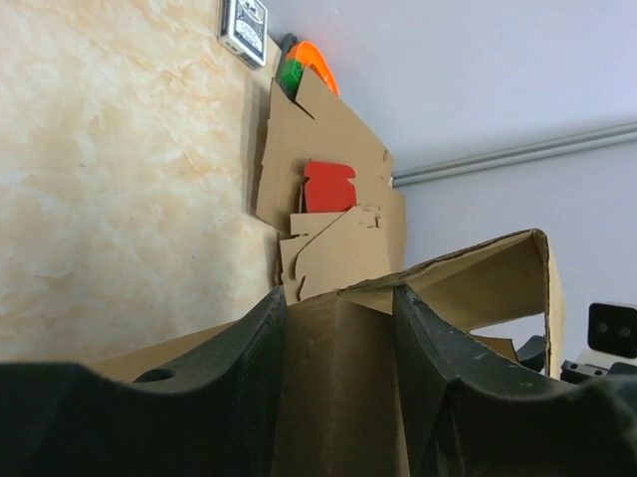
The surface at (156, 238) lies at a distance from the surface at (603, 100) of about 77.3 cm.
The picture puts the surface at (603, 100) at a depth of 73.0 cm.
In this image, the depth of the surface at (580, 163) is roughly 82.2 cm.
